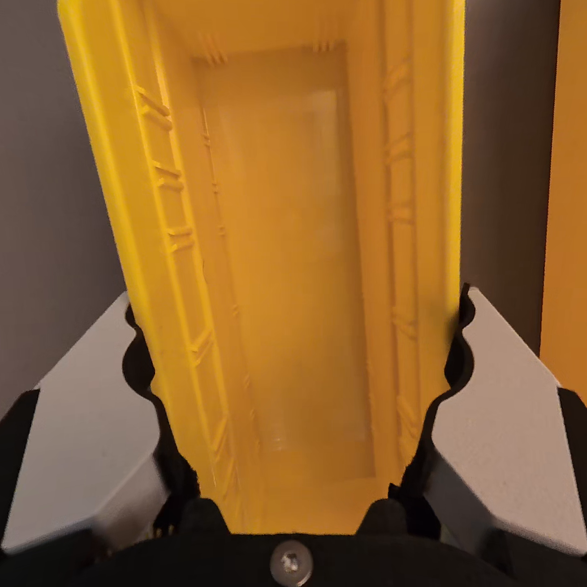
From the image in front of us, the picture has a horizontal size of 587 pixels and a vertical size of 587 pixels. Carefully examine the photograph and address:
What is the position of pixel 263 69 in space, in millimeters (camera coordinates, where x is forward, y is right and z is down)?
(181, -14, -107)

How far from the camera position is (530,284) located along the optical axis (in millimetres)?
217

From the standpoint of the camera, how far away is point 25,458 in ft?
0.225

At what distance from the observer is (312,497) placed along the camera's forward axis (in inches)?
8.66

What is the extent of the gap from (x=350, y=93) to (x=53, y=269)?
0.619 feet

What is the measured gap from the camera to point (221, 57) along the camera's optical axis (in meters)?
0.178

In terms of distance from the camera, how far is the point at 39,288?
21.6 cm

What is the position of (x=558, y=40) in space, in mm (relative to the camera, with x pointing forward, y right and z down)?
(191, 138, -130)

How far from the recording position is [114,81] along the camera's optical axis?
111 mm

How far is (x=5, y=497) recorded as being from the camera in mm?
62

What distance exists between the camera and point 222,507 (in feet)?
0.518

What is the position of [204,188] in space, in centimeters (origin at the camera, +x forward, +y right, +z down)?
(17.3, -4.1, -4.8)

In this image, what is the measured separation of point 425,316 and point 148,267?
0.096m

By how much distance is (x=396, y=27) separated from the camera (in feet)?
0.418

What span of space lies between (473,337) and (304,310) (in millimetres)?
122

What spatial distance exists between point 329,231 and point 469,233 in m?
0.084

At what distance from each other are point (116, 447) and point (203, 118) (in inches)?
6.36
